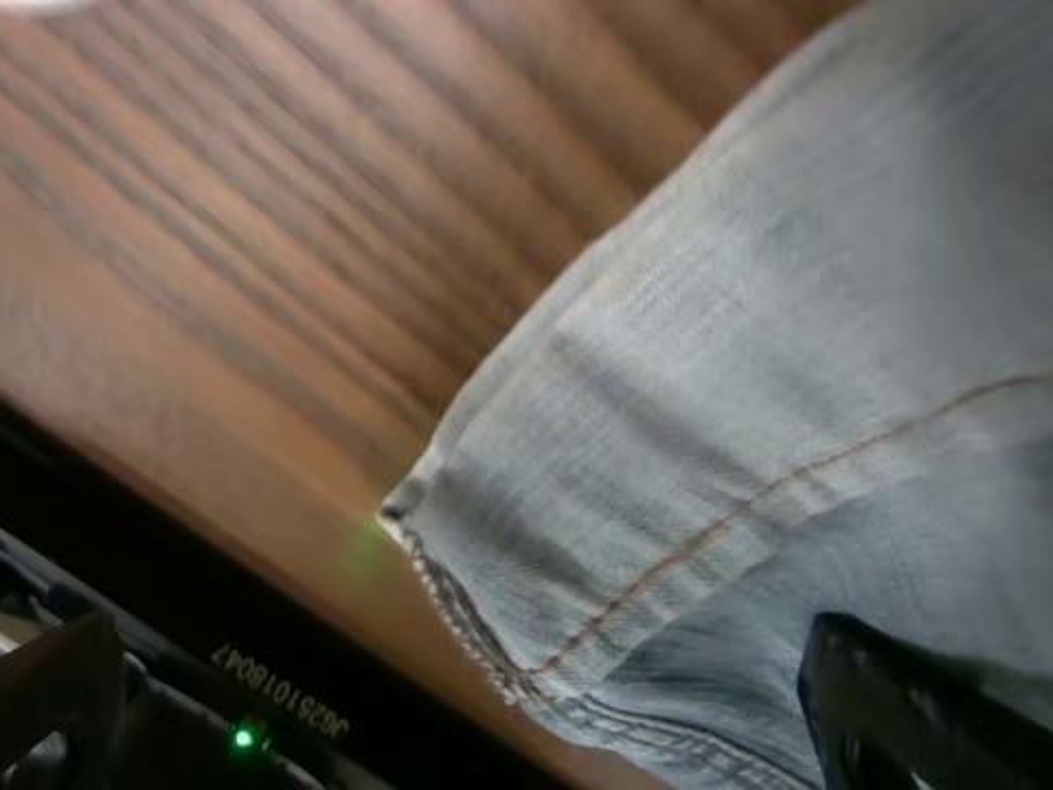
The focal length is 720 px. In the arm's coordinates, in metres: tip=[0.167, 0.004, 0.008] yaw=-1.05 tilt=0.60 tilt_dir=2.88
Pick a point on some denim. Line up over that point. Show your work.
Denim: at (812, 413)
Going straight down, the gripper lands at: (510, 557)
Gap right in the image ~ 0.027 m
Gap up in the image ~ 0.042 m
Image right, in the arm's axes = (cos(yaw), sin(yaw)) = (cos(-1.05), sin(-1.05)) = (0.498, -0.867)
Image up, in the arm's axes = (-sin(yaw), cos(yaw)) = (0.867, 0.498)
Move = gap right * image right + gap up * image up = 0.027 * (0.498, -0.867) + 0.042 * (0.867, 0.498) = (0.050, -0.002) m
Goal = tip + move = (0.167, 0.004) + (0.050, -0.002) = (0.217, 0.002) m
Distance to move = sqrt(0.050**2 + (-0.002)**2) = 0.050 m
Already lined up (within 0.02 m)? 0.050 >= 0.02, so no
